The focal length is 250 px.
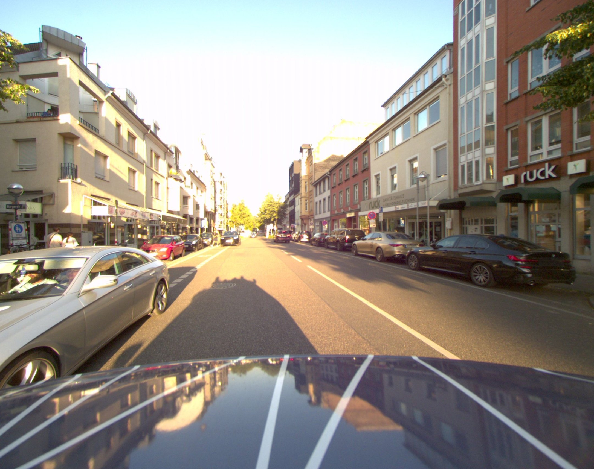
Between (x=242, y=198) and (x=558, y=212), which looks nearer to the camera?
(x=558, y=212)

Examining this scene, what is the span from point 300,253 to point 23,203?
1454 cm

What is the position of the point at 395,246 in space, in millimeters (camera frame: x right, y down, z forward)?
(4390, 521, 11411)

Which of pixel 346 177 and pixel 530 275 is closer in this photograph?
pixel 530 275

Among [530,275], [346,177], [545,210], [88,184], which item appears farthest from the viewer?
[346,177]

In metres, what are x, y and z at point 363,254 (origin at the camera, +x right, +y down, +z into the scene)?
(3.70, 1.12, 14.17)

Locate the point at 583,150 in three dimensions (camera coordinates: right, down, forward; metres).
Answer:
(9.45, -2.79, 8.60)

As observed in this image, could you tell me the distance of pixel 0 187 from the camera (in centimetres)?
1249

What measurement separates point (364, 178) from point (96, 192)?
21192 mm

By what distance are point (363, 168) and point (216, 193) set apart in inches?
1805

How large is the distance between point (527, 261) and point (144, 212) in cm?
2056

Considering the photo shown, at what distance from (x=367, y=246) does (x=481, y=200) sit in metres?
5.39

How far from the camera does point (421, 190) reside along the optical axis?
1434 cm

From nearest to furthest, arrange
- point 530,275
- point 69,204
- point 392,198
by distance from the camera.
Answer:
point 530,275 < point 69,204 < point 392,198

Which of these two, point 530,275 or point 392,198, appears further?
point 392,198

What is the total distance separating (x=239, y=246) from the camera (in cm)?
2515

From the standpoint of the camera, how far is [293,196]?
2494 inches

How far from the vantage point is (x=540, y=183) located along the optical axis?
9.60 metres

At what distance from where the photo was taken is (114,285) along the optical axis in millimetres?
3337

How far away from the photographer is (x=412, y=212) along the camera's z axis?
16423mm

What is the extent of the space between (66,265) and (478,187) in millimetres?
14309

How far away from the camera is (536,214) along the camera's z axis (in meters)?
10.2

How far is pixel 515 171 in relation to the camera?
10427 millimetres
